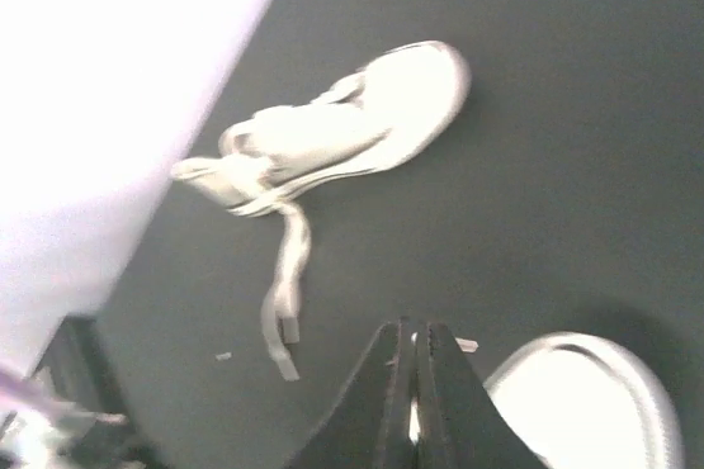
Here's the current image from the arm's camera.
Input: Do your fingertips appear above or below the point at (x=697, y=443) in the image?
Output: Above.
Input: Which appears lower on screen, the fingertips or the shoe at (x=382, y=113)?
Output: The fingertips.
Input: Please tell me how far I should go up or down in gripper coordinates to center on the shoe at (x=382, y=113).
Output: Down by 39 mm.
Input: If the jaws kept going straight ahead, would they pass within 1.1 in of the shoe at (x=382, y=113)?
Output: No.
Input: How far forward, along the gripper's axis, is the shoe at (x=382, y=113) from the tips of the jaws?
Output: 253 mm.
